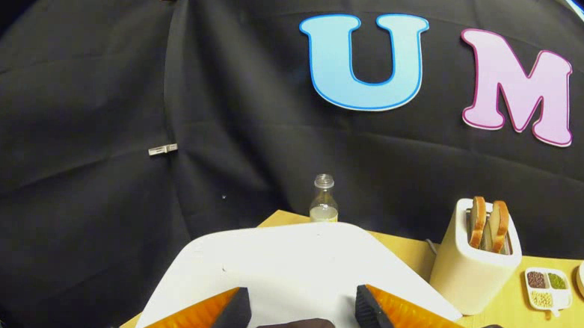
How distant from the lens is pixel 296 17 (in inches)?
21.43

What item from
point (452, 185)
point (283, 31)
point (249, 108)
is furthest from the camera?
point (249, 108)

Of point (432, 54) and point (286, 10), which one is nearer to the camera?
point (432, 54)

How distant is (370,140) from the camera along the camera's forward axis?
0.568 meters

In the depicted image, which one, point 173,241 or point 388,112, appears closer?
point 388,112

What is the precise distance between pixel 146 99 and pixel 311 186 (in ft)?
2.096

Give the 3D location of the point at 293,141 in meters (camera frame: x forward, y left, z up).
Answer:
(0.659, -0.004, 0.071)

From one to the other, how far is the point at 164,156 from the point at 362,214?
689 millimetres

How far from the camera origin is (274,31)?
58.2 cm

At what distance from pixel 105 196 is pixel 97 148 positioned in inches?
6.88

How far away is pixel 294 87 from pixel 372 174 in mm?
332

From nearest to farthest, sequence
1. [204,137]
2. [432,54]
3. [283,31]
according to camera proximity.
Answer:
[432,54] < [283,31] < [204,137]

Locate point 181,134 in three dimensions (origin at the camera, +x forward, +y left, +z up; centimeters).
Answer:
(78.0, 39.1, 12.8)

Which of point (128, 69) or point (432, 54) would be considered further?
point (128, 69)

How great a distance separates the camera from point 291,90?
618 mm

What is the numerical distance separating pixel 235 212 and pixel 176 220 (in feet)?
0.770

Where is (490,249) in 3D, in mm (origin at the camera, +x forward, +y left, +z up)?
(250, -306, -140)

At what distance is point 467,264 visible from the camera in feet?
0.828

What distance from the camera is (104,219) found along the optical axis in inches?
22.63

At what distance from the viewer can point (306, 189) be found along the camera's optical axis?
2.244 feet

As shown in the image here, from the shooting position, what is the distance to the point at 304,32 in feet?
1.807

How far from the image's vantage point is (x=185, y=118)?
769 mm

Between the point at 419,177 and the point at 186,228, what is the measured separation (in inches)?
32.82
